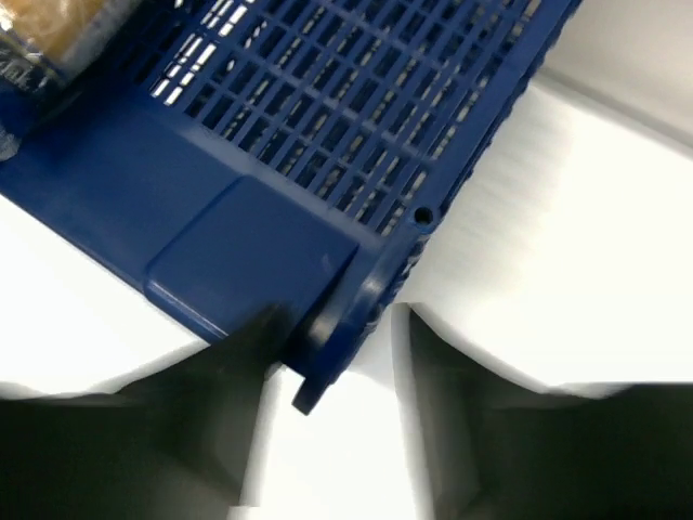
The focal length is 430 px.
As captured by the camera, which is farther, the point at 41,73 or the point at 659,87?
the point at 659,87

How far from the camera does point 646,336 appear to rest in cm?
37.0

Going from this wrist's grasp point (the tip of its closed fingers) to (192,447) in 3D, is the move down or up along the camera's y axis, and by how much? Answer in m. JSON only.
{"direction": "down", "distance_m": 0.017}

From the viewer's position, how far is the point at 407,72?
0.177 meters

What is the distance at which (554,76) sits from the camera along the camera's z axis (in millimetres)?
422

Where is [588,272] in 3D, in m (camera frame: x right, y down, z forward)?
(0.210, 0.014, 0.382)

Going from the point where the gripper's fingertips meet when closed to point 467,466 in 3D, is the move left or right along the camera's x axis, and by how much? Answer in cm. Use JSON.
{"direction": "right", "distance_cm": 2.5}

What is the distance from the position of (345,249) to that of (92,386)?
0.328 meters

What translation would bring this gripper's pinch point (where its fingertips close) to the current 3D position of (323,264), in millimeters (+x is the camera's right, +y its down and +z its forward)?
(-7, -16, 12)

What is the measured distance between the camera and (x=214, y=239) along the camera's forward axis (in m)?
0.167

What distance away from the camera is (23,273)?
39.2cm

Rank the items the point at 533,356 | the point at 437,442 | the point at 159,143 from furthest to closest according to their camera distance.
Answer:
the point at 533,356
the point at 159,143
the point at 437,442

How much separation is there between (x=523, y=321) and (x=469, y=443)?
1.089ft

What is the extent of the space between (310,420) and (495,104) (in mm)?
301

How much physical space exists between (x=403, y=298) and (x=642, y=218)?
9.30 inches

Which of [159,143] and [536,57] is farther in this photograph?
[159,143]

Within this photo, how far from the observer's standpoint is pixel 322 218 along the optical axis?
17.1cm

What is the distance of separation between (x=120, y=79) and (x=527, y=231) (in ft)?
1.107

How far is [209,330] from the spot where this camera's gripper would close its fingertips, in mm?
49

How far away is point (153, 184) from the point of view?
178 mm

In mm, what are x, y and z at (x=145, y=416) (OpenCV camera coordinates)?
(-31, 24, 63)

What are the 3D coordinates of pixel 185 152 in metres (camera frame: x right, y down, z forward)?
(-0.073, -0.045, 0.182)

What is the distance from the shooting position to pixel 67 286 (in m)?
0.388

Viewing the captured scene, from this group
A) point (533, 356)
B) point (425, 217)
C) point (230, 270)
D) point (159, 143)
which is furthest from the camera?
point (533, 356)

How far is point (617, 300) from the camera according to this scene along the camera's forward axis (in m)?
0.377

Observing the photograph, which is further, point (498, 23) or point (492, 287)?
point (492, 287)

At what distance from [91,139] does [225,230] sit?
0.077 meters
